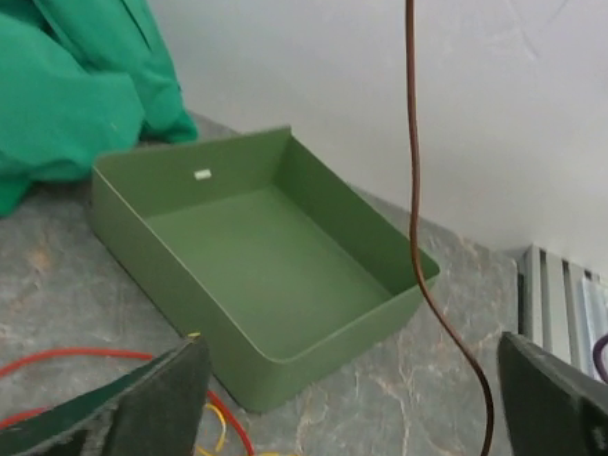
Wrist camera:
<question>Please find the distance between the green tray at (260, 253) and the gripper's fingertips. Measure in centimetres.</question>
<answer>around 31.4 cm</answer>
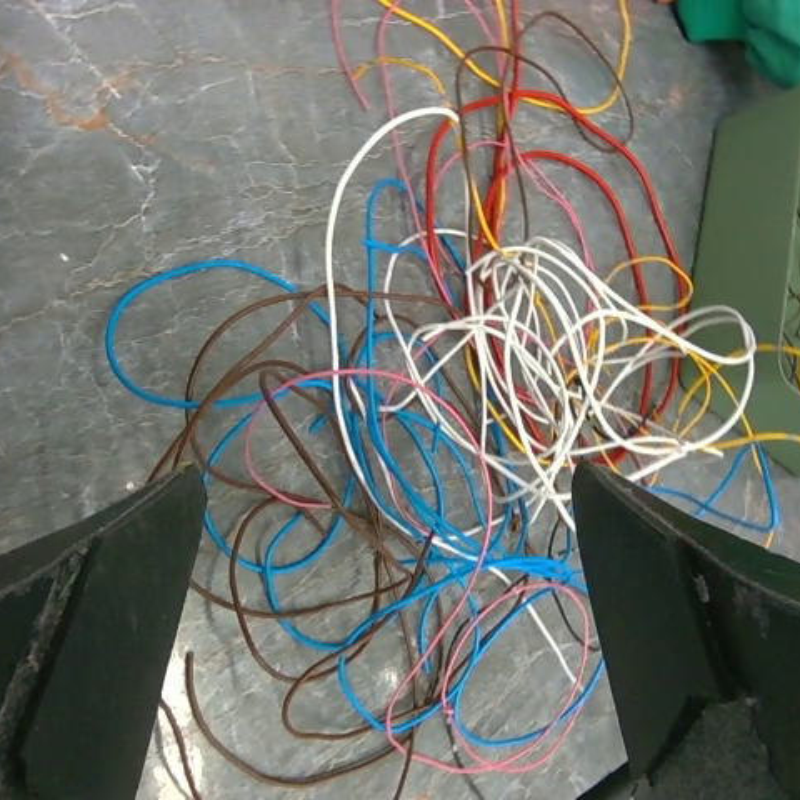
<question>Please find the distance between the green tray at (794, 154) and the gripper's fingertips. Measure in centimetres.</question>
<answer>around 36.3 cm</answer>
